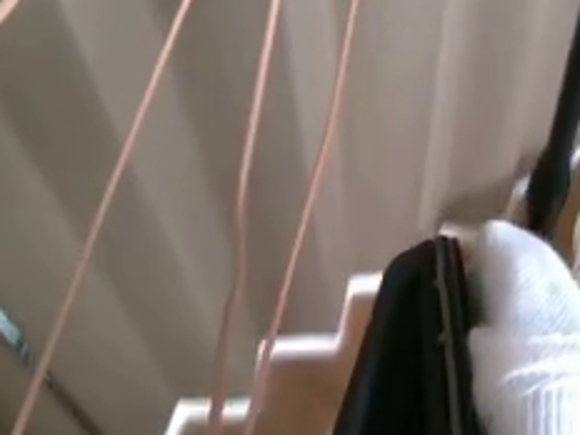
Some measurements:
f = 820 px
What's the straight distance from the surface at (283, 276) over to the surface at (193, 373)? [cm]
approx 21.2 cm

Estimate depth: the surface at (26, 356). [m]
Around 0.988 m.

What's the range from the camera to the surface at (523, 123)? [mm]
It's roughly 1341 mm from the lens.

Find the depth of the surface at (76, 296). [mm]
Estimated at 1023 mm.

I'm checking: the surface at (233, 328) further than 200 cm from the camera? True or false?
false

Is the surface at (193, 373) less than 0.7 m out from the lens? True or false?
false

